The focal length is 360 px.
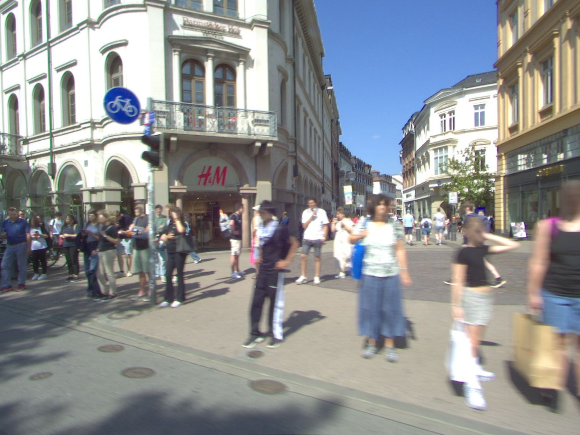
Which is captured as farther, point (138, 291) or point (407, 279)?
point (138, 291)

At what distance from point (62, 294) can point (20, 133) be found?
15810mm

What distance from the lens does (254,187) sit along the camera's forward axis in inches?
580

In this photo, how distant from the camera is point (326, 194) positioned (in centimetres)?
3701

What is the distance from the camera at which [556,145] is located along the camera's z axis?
18.5 m

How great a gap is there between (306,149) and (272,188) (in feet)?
29.5

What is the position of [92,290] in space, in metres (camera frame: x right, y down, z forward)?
(-4.04, 1.44, 7.25)

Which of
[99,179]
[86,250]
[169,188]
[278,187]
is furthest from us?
[278,187]

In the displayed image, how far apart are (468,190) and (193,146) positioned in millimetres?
30744

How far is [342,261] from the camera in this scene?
8.75m

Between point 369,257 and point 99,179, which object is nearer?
point 369,257

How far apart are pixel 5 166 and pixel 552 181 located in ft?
90.6

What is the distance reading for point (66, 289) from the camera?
7946 mm

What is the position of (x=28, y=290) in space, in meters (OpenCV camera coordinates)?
(-5.90, 1.58, 8.00)

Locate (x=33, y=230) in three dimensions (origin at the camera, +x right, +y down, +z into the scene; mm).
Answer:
(-6679, 334, 9242)

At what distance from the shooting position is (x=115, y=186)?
14.6 meters

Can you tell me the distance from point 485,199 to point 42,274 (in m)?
33.5

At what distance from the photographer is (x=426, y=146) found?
42.0m

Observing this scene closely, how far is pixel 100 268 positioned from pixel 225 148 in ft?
28.0

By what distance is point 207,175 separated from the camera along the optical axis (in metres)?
14.5

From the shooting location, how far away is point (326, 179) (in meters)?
36.5

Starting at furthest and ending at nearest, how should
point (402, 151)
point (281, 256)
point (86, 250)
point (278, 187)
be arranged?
point (402, 151) > point (278, 187) > point (86, 250) > point (281, 256)
